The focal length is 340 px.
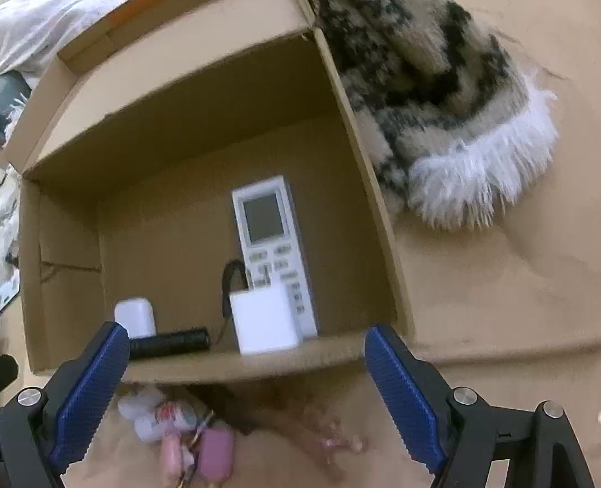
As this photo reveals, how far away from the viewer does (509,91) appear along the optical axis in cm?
20.9

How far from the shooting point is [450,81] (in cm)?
24.2

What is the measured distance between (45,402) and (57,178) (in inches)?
10.83

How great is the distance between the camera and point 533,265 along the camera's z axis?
0.214 metres

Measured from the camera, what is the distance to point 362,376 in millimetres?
223

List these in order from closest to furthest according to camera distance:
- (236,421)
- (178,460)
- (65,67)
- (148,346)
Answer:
(178,460) < (236,421) < (148,346) < (65,67)

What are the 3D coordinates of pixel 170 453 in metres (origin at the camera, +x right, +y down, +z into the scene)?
(-0.089, 0.155, 0.203)

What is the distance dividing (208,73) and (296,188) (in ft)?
0.380

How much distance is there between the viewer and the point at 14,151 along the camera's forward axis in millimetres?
229

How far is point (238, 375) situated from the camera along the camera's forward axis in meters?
0.164

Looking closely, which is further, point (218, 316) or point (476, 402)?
point (218, 316)

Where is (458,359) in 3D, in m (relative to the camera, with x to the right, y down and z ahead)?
(0.109, 0.077, 0.205)

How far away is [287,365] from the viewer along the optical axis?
16.1 cm

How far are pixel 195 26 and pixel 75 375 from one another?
0.927 ft

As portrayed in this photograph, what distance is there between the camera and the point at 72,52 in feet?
0.968

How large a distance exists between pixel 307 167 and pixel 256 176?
4.5 cm

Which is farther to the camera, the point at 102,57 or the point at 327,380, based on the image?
the point at 102,57

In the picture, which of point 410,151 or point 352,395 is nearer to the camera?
point 352,395

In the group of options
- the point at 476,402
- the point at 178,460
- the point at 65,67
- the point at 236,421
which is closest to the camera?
the point at 476,402

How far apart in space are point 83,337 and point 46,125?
0.745 feet

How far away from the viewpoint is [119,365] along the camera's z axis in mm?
94

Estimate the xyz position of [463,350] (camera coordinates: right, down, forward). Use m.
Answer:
(0.113, 0.072, 0.206)

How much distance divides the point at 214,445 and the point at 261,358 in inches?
3.73
